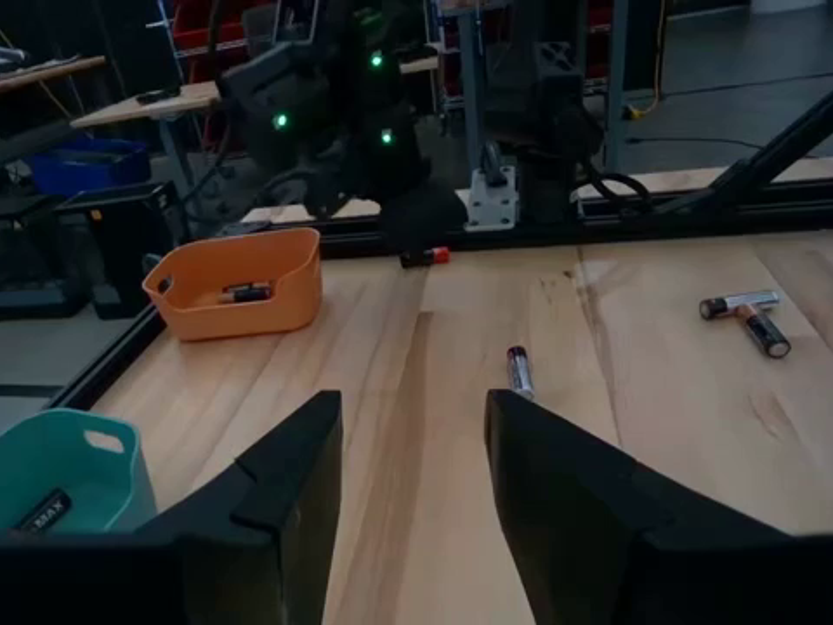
- Would you say the black-and-copper cylindrical battery seen at 764,332 is left or right of the gripper?
= right
- How far past the fingertips, in the pointing direction, is the black-and-copper cylindrical battery seen at 764,332? [m]
= 0.246
